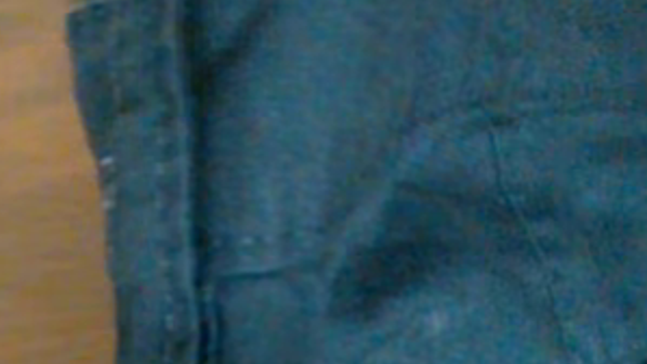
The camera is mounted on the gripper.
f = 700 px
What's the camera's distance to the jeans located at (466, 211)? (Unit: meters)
About 0.288 meters

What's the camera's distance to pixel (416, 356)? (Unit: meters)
About 0.257 meters

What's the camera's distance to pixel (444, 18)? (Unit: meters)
About 0.321 meters

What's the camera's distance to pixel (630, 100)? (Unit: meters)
About 0.320 meters

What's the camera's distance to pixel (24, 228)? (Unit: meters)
About 0.275 meters

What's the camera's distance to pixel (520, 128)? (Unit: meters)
About 0.305 meters

